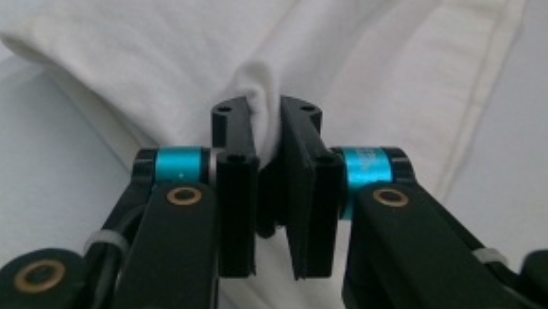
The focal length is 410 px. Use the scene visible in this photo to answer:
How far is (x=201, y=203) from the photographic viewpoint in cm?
7.0

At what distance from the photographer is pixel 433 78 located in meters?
0.201

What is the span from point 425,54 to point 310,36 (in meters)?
0.088

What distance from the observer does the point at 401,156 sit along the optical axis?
0.089m

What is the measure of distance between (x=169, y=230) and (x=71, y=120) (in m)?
0.105

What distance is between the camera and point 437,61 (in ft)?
0.680

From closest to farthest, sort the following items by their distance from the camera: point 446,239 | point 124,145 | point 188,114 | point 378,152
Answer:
point 446,239, point 378,152, point 188,114, point 124,145

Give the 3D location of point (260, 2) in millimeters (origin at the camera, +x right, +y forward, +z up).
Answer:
(-5, 156, 59)

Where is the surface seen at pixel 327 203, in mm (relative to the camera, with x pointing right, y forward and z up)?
(10, 83, -9)

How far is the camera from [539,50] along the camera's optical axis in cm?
23.5

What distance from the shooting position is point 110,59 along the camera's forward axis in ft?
0.397

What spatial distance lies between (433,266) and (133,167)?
0.058 meters

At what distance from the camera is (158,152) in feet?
0.280

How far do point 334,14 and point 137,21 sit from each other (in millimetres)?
77

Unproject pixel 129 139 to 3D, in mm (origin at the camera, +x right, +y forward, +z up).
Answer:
(-51, 140, 5)

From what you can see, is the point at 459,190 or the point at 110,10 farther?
the point at 459,190

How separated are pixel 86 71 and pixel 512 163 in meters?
0.171

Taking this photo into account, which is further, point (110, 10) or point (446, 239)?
point (110, 10)

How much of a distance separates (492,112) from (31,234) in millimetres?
194

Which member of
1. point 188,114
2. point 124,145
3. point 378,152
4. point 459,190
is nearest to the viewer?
point 378,152

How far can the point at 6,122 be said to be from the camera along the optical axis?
0.138 m

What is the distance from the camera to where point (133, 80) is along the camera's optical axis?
4.60 inches

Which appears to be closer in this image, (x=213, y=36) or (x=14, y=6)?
(x=213, y=36)
